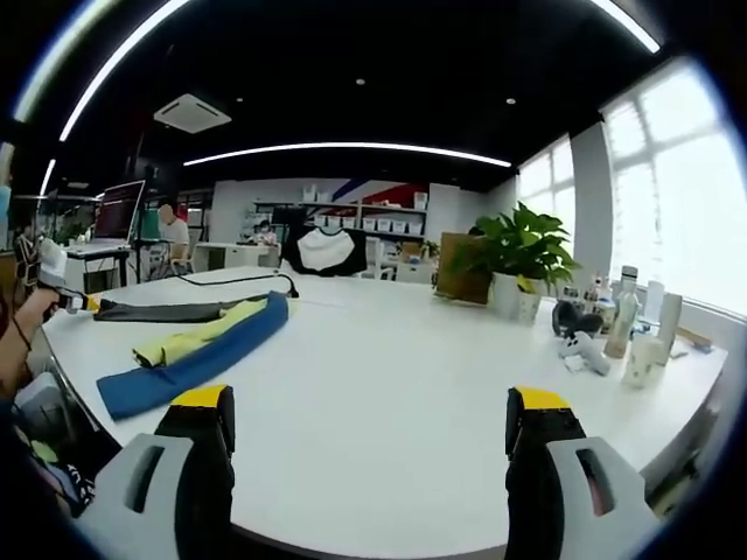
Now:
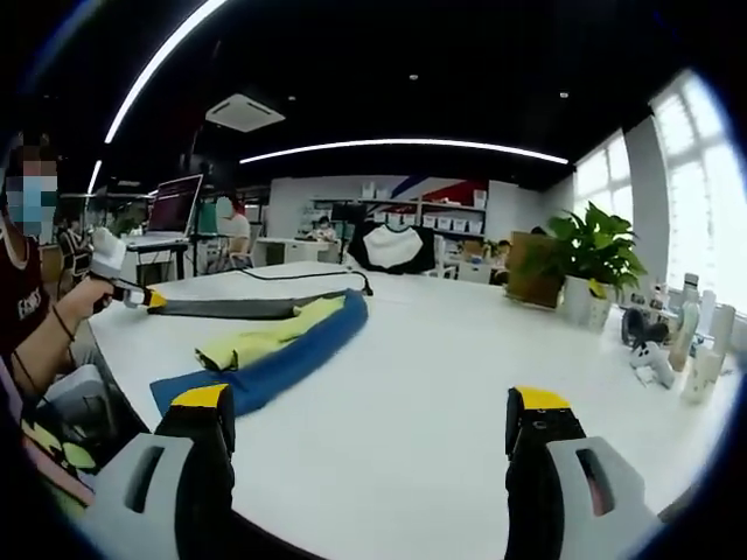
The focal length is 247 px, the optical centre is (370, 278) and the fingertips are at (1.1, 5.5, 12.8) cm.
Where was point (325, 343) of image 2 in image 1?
[243, 342]
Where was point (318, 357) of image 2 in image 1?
[235, 355]
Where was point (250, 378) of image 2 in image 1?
[177, 373]
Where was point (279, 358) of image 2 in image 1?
[201, 356]
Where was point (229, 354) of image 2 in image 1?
[159, 352]
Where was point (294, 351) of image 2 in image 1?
[215, 350]
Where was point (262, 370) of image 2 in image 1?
[187, 366]
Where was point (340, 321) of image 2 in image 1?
[259, 321]
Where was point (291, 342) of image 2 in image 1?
[212, 341]
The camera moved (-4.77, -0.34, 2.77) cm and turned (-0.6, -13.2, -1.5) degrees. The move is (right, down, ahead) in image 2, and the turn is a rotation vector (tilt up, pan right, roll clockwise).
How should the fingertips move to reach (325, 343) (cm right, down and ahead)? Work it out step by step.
In image 1: (243, 342)
Lens distortion: too large to triangulate
Estimated depth ≈ 31.6 cm
Right of the camera ≈ -6.1 cm
Down from the camera ≈ 8.6 cm
From the fingertips = (right, down, depth) − fingertips = (-6.1, 8.6, 31.6) − (1.1, 5.5, 12.8) = (-7.2, 3.1, 18.8) cm
Would the fingertips close on that exact spot? no
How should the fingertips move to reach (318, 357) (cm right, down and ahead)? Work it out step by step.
In image 1: (235, 355)
Lens distortion: too large to triangulate
Estimated depth ≈ 28.8 cm
Right of the camera ≈ -6.5 cm
Down from the camera ≈ 9.7 cm
From the fingertips = (right, down, depth) − fingertips = (-6.5, 9.7, 28.8) − (1.1, 5.5, 12.8) = (-7.6, 4.2, 16.0) cm
Would the fingertips close on that exact spot? no
